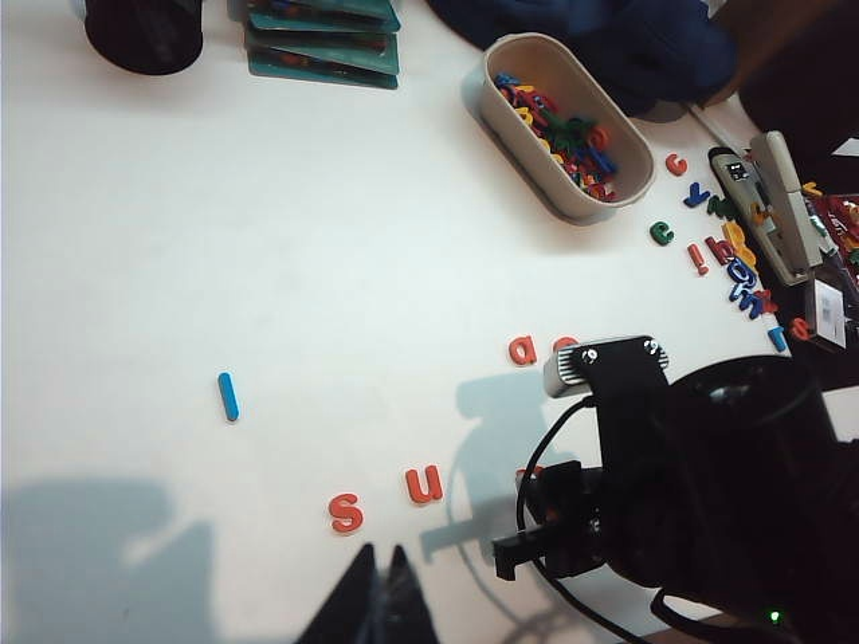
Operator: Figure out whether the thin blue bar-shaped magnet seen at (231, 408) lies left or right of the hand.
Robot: left
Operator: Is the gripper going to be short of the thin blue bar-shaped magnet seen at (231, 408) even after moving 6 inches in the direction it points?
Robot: yes
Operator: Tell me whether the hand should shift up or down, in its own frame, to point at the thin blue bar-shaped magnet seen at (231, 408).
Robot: down
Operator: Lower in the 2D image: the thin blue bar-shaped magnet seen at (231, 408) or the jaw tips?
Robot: the jaw tips
